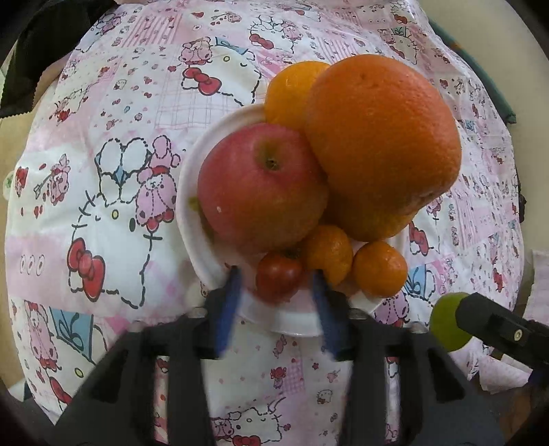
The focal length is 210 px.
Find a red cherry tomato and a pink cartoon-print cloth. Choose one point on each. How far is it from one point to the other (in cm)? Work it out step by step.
Red cherry tomato: pixel (279, 274), depth ~ 12.3 cm
Pink cartoon-print cloth: pixel (96, 256), depth ~ 10.9 cm
Offset in the image plane ~ 13.1 cm
Depth offset = 12.3 - 10.9 = 1.4 cm
Distance = sqrt(offset in the image plane**2 + depth offset**2) = sqrt(13.1**2 + 1.4**2) = 13.2 cm
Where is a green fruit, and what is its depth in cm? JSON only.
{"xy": [443, 326], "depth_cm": 7.3}
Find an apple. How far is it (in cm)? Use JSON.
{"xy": [261, 182], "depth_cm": 10.0}
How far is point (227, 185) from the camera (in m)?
0.10
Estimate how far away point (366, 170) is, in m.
0.07
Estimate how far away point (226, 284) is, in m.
0.10
